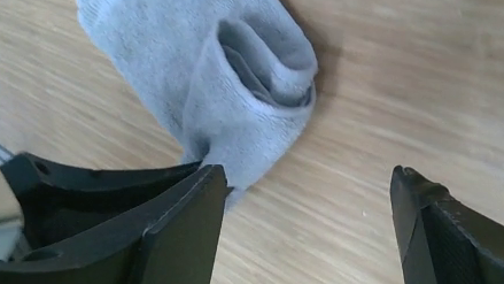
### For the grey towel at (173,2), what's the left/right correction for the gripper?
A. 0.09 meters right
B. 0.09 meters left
B

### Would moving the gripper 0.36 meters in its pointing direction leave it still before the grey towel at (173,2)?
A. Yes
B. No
B

